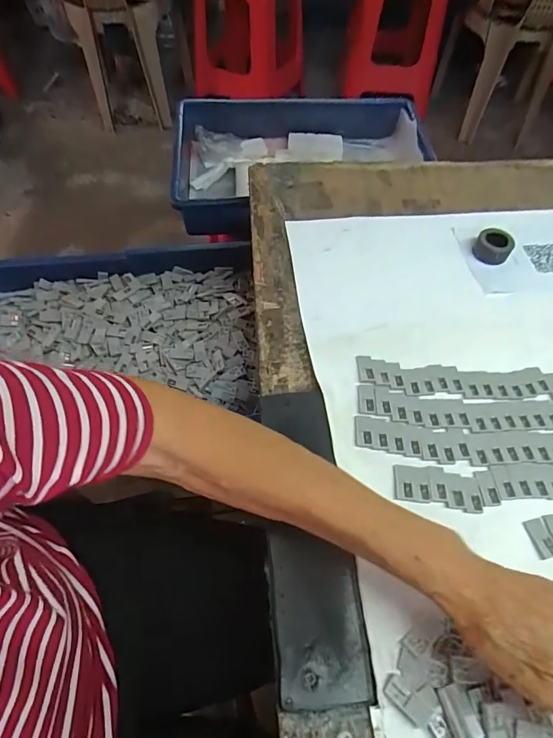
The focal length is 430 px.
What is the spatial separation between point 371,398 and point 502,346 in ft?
0.537

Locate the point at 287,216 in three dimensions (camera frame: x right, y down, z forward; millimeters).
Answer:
(14, -182, 514)

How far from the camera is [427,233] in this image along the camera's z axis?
1.644 feet

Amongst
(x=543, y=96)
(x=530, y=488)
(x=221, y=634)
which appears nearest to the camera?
(x=530, y=488)

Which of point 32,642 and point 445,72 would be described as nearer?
point 32,642

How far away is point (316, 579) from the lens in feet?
0.973

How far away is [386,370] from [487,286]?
6.70 inches

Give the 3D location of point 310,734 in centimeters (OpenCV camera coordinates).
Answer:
(2.1, 22.1, 26.2)

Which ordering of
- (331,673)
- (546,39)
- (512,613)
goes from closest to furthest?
(512,613), (331,673), (546,39)

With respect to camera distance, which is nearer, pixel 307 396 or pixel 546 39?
pixel 307 396

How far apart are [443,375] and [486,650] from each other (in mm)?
223

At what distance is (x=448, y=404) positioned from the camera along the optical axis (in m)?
0.381

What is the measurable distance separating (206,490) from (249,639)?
8.39 inches

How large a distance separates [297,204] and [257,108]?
0.438 meters

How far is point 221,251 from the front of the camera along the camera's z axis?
632 millimetres

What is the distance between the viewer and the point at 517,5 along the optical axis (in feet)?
4.715

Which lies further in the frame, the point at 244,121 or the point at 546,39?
the point at 546,39

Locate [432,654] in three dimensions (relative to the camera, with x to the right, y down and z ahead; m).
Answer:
(0.101, 0.184, 0.280)

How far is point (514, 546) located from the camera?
0.324 metres

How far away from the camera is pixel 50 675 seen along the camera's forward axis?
0.261 m

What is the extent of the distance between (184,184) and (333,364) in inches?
22.00

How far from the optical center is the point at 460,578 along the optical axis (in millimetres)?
242

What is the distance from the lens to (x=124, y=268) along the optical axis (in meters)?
0.632
